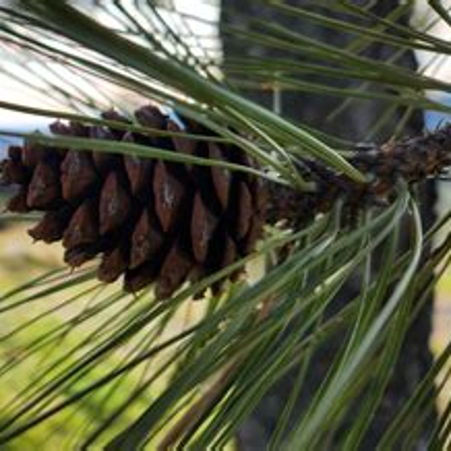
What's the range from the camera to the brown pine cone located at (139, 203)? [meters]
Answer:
0.554
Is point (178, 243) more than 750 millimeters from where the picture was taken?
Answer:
no
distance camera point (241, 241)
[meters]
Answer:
0.562
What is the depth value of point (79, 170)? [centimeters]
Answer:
55.1
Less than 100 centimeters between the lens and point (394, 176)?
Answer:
yes
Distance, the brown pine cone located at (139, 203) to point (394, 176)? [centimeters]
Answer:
8.8
